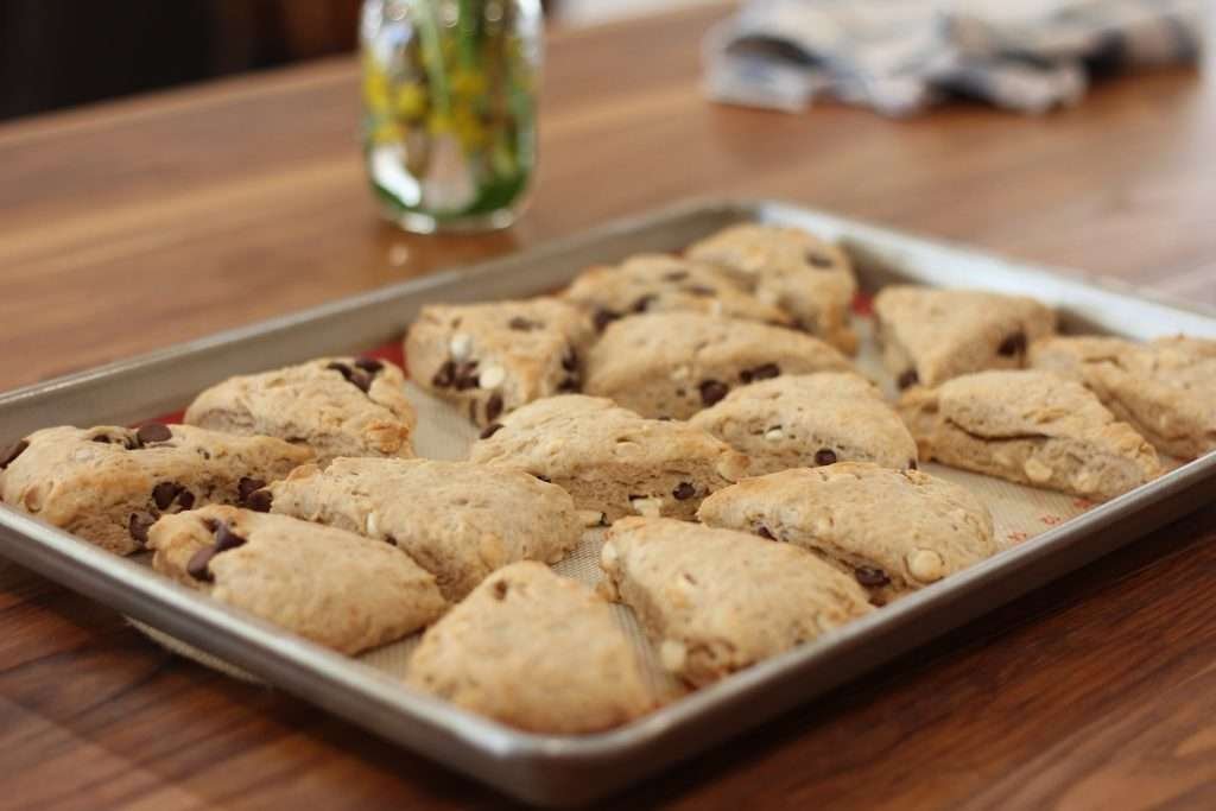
In this image, the depth of the chocolate chip scone @ 437,512 is roughly 706 millimeters.
The real-world length of the chocolate chip scone @ 437,512 comes to approximately 93 millimeters.
